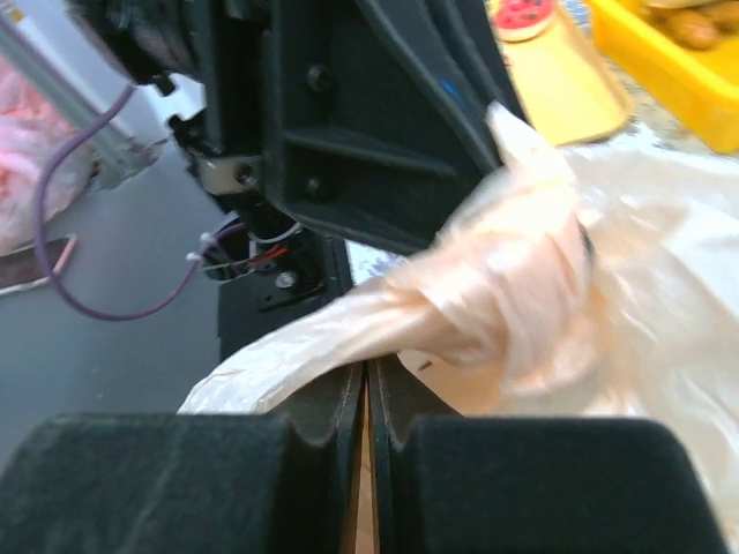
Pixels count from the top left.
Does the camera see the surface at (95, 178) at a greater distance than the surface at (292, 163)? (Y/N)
Y
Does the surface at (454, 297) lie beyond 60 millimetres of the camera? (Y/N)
Y
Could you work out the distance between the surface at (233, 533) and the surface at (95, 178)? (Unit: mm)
~814 millimetres
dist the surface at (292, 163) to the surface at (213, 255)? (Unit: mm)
~389 millimetres
